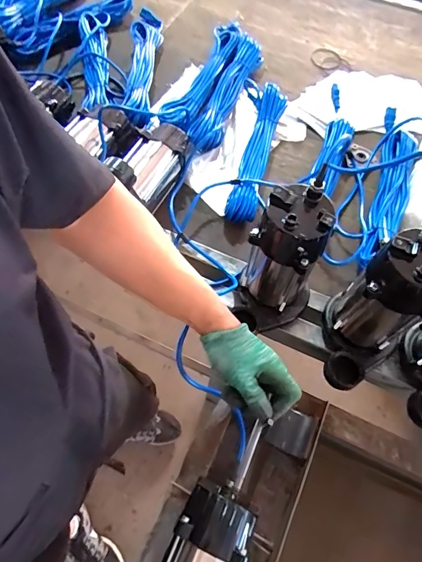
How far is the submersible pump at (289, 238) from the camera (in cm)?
56.1
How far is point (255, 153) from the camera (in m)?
0.78
